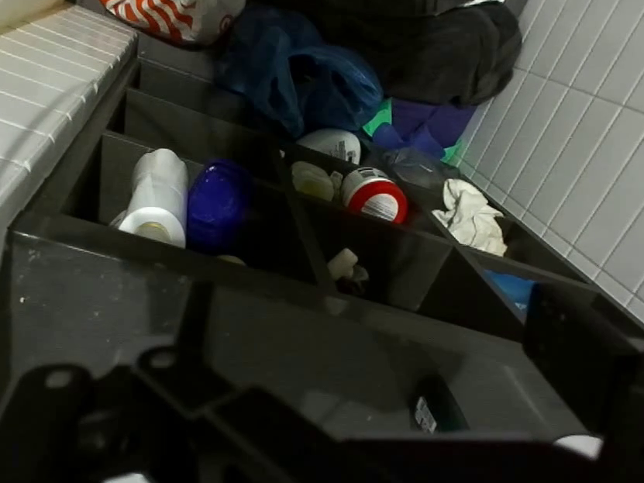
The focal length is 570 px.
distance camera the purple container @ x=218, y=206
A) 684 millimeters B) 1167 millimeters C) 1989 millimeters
A) 684 millimeters
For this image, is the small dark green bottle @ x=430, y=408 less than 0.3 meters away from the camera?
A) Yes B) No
B) No
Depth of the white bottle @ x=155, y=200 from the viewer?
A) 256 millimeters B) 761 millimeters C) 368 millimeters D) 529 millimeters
D) 529 millimeters
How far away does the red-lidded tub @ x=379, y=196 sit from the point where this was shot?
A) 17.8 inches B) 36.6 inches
B) 36.6 inches
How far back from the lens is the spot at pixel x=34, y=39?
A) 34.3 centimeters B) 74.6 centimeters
B) 74.6 centimeters
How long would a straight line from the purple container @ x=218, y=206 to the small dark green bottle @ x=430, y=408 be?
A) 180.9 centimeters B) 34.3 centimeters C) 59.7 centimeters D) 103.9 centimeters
B) 34.3 centimeters
